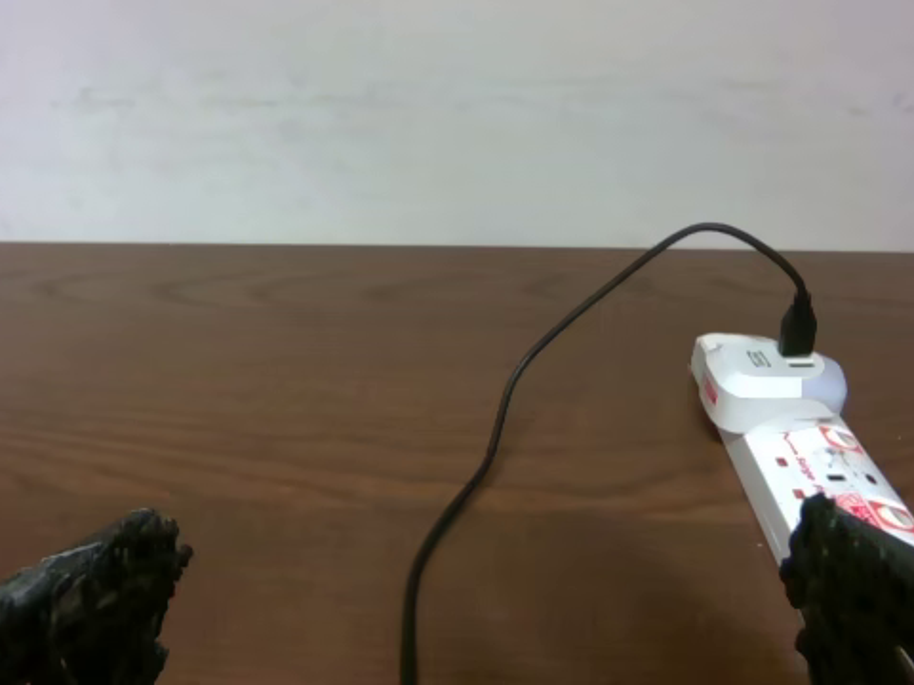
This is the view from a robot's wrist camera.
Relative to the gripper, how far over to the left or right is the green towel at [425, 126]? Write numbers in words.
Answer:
Green towel not visible.
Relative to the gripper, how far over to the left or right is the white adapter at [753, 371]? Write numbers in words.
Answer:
Right: six inches.
